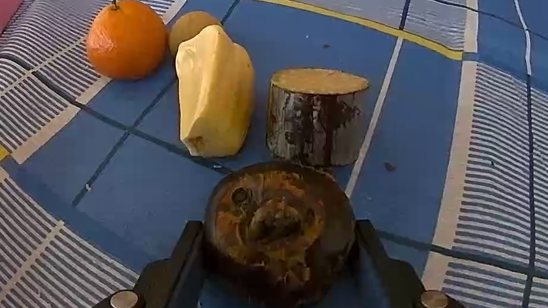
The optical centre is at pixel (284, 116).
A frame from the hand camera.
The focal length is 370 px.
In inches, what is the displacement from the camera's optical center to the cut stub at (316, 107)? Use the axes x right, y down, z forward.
0.5, -0.3, 4.5

